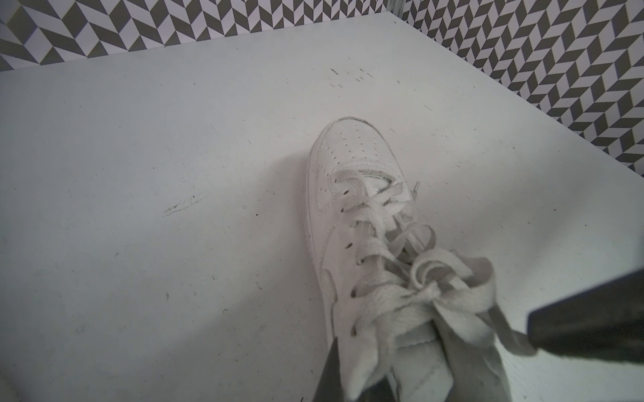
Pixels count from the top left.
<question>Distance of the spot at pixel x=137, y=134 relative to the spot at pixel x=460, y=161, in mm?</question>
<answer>402 millimeters</answer>
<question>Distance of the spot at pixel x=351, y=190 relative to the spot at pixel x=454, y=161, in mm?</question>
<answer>235 millimeters</answer>
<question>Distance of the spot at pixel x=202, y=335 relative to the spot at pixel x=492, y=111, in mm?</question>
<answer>514 millimeters</answer>
